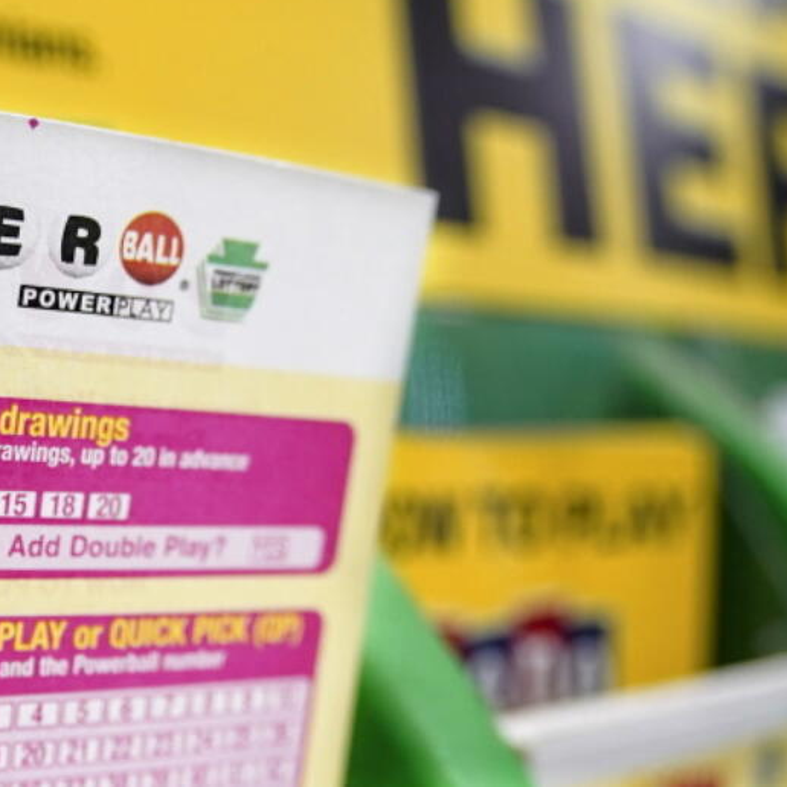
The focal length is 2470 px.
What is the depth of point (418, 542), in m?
0.493
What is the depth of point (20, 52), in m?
0.502
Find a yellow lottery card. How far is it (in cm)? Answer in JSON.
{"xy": [558, 554], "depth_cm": 52.1}
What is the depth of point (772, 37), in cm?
71.1
